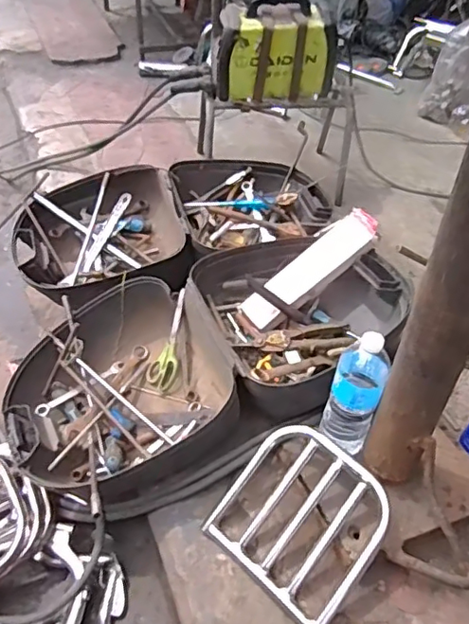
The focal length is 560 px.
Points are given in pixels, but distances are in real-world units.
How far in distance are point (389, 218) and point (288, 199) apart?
1.070 feet

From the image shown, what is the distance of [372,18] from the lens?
2.591 m

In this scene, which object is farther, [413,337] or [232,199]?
[232,199]

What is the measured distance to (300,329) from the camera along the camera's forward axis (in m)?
1.143

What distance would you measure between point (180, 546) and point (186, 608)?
9.1 cm

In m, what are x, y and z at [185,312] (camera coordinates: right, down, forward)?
(-0.099, 0.002, 1.132)

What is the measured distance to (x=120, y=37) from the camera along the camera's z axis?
258.7 cm

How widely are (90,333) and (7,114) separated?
1418mm

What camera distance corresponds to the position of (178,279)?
1.157 m

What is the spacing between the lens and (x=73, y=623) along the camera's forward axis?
905mm

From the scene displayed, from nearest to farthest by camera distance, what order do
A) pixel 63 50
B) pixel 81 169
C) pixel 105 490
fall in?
pixel 105 490
pixel 81 169
pixel 63 50

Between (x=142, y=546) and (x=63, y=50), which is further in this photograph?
(x=63, y=50)

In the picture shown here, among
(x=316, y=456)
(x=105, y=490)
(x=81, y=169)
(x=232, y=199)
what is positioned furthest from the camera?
(x=81, y=169)

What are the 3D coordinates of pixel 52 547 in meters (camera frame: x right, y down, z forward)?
(-0.319, 0.414, 0.988)

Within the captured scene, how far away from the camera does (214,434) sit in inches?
37.00

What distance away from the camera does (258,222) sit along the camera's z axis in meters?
1.438

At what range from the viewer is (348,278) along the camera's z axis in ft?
4.104

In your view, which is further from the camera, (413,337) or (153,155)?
(153,155)

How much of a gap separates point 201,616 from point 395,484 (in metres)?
0.371

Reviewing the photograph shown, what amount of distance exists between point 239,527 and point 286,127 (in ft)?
4.666

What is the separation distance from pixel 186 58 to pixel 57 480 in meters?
1.849

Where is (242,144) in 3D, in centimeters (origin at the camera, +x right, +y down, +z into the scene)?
(2.4, -53.8, 181.0)

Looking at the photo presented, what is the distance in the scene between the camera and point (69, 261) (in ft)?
4.395
